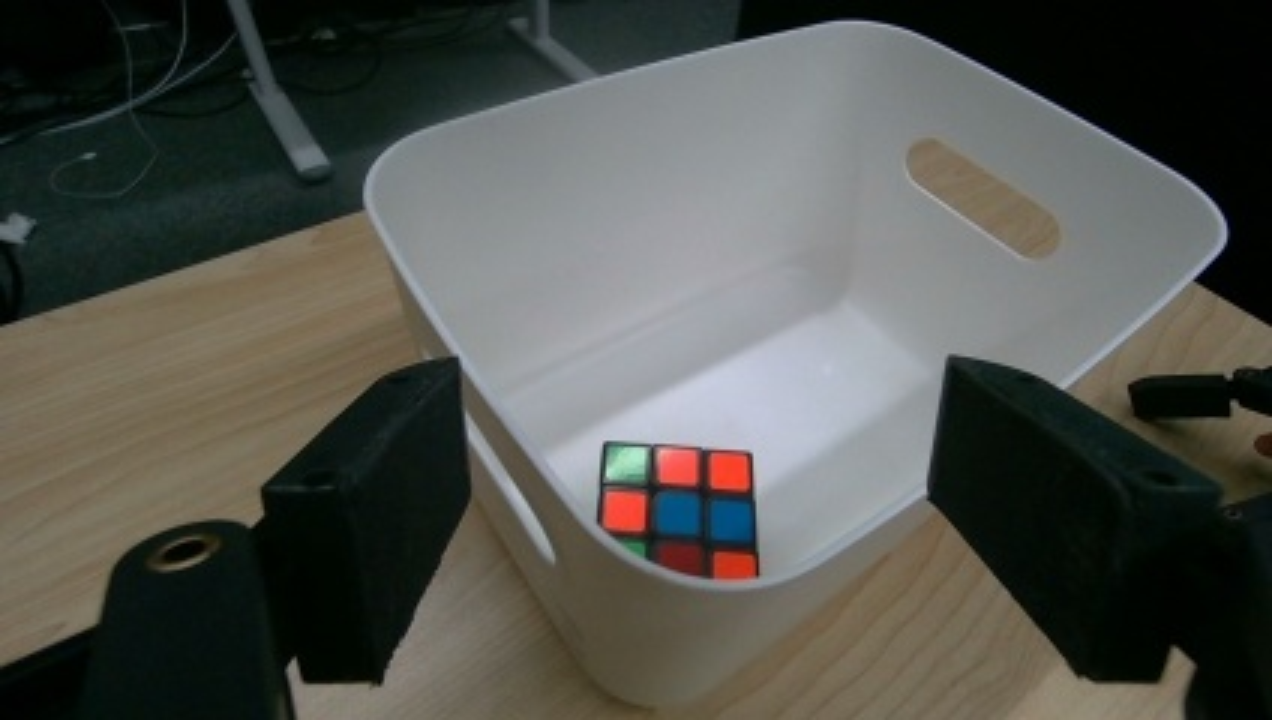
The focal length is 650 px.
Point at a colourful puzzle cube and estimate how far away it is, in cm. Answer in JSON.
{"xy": [676, 490], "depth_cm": 23.5}
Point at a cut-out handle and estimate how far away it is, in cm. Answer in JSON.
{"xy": [961, 184], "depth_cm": 48.9}
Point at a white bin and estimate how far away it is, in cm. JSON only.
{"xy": [694, 277], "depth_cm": 36.4}
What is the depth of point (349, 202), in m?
1.382
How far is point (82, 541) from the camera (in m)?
0.266
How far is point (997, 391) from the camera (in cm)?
8.4
